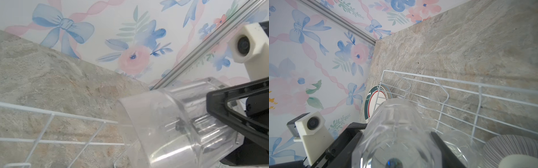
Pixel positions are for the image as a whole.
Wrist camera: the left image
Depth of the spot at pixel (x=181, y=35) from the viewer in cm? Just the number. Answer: 71.6
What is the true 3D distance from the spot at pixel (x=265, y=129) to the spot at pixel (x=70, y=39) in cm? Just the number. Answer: 50.2
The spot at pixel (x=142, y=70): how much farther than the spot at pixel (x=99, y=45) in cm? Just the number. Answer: 18.8
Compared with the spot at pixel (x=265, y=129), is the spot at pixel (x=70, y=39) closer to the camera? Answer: no
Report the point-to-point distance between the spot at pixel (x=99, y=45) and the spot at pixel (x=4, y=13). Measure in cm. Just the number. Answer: 22.4
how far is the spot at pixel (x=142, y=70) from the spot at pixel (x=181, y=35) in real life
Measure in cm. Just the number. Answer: 19.5
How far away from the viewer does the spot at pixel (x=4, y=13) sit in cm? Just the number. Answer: 42.7
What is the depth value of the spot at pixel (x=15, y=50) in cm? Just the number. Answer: 43.1
